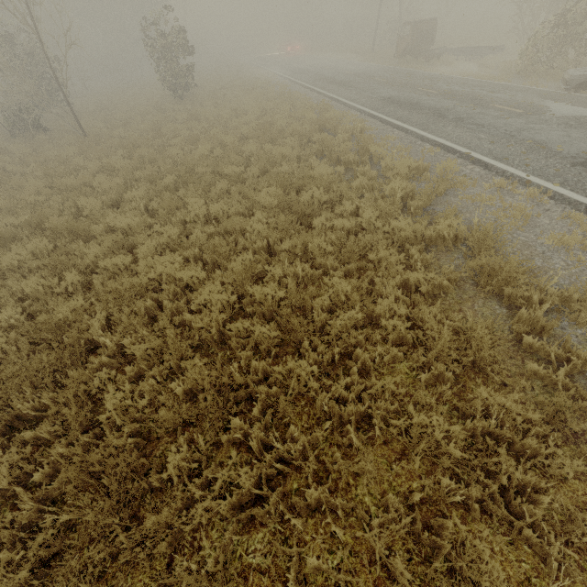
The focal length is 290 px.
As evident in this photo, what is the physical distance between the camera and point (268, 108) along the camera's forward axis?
51.3ft

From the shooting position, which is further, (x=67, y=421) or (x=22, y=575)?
(x=67, y=421)

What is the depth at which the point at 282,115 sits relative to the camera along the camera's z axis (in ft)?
46.2

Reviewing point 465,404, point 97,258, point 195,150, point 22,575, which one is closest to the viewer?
point 22,575

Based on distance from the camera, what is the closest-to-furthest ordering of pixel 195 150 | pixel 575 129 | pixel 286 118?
1. pixel 575 129
2. pixel 195 150
3. pixel 286 118

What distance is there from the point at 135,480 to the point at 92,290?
4.40 metres

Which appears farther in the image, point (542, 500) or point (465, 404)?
point (465, 404)

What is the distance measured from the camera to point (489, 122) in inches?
392

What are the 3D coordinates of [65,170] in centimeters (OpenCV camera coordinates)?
(-847, -458, 1091)

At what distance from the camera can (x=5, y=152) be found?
14.1 meters

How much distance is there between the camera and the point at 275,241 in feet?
20.7

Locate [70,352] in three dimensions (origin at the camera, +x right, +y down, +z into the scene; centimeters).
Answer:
(-352, 93, 462)

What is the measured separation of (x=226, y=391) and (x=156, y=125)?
15908 millimetres

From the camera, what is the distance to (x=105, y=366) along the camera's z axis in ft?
14.8

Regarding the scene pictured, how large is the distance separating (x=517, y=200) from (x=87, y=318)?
29.5 ft

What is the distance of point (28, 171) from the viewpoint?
39.2 feet

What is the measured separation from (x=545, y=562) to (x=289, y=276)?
4583 mm

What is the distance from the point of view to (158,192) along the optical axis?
8.80 meters

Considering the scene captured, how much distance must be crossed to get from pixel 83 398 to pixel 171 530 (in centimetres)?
199

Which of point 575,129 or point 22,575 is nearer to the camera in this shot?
point 22,575

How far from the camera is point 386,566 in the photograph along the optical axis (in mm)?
2645
